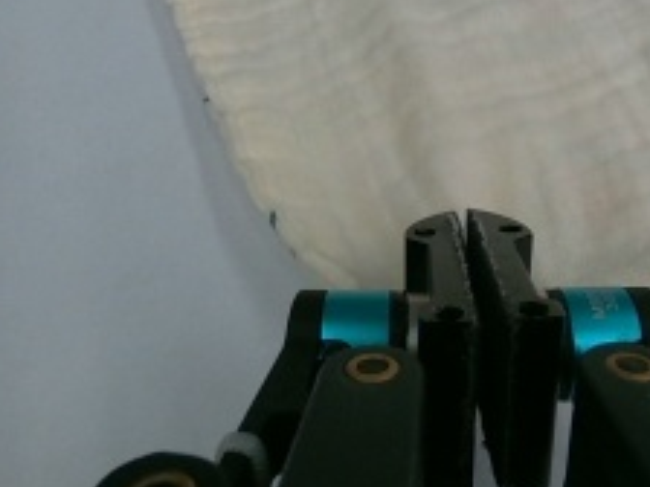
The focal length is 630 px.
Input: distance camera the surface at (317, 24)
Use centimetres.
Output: It's roughly 14.5 centimetres from the lens.
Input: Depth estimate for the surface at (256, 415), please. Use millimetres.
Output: Maybe 74 millimetres.
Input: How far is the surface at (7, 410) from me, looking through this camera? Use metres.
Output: 0.116 metres from the camera.
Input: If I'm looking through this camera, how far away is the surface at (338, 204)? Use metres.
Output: Its depth is about 0.123 metres.
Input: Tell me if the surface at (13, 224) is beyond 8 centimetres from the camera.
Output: Yes
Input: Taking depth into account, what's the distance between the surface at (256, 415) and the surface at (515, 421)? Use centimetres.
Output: Close to 3.1 centimetres.
